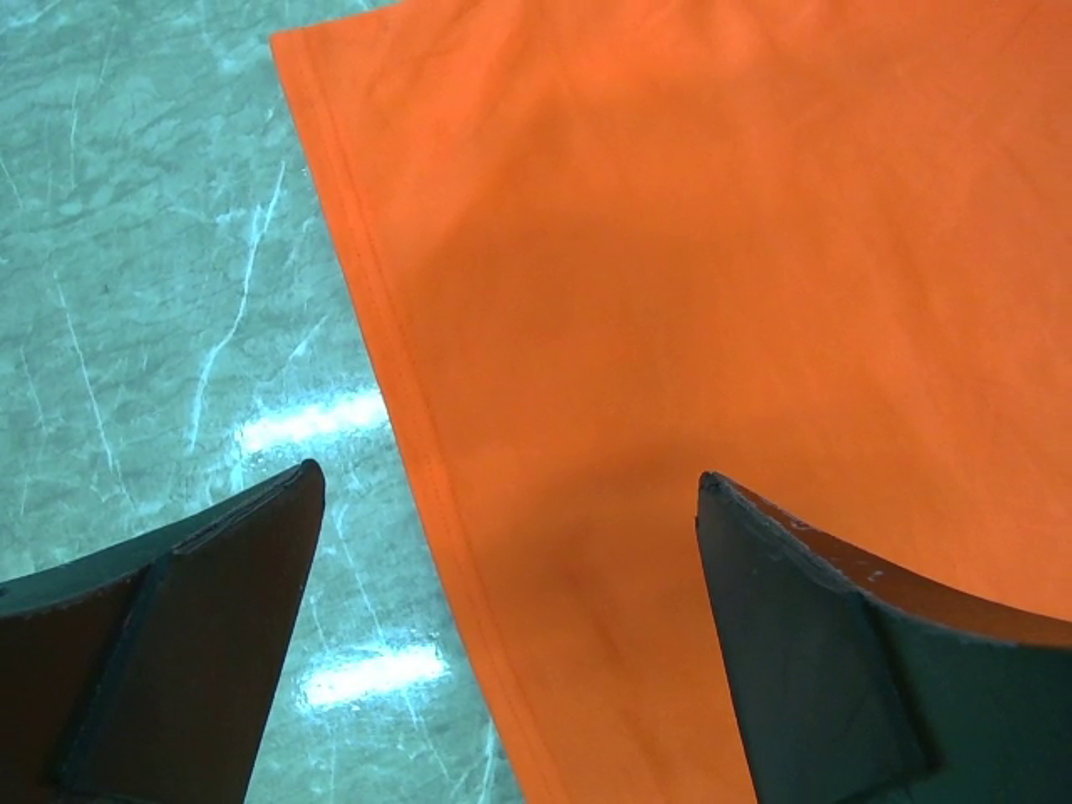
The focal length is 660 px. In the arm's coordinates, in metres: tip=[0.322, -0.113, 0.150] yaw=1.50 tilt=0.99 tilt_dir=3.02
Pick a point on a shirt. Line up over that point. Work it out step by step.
Shirt: pixel (754, 252)
Going straight down, the gripper lands at: (500, 479)
Offset right in the picture ≈ 0.113 m
Offset up in the picture ≈ 0.102 m
Picture right, in the arm's axes = (cos(yaw), sin(yaw)) = (cos(1.50), sin(1.50)) = (0.071, 0.997)
Picture up, in the arm's axes = (-sin(yaw), cos(yaw)) = (-0.997, 0.071)
Move = offset right × picture right + offset up × picture up = 0.113 × (0.071, 0.997) + 0.102 × (-0.997, 0.071) = (-0.094, 0.120) m
Target = tip + move = (0.322, -0.113) + (-0.094, 0.120) = (0.228, 0.007) m
Length of the move = √((-0.094)² + 0.120²) = 0.152 m
Lined up to begin with (within 0.02 m)? 0.152 ≥ 0.02, so no
